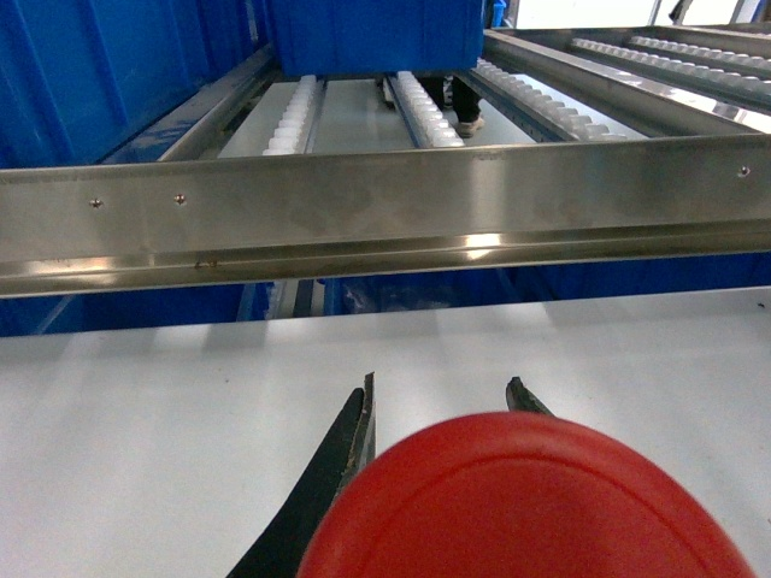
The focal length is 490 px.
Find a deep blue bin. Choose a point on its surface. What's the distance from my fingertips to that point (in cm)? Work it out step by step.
Where the fingertips would meet: pixel (438, 411), depth ≈ 10.0 cm
Deep blue bin: pixel (322, 36), depth ≈ 74.0 cm
Forward = object depth − fingertip depth = 74.0 − 10.0 = 64.0 cm
Right of the fingertips ≈ -12.1 cm
Down from the fingertips ≈ -42.8 cm
Straight-line distance = √(forward² + right² + down²) = √(64.0² + (-12.1)² + (-42.8)²) = 77.9 cm
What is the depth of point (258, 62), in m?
0.75
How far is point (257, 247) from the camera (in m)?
0.37
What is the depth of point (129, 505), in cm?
33.1
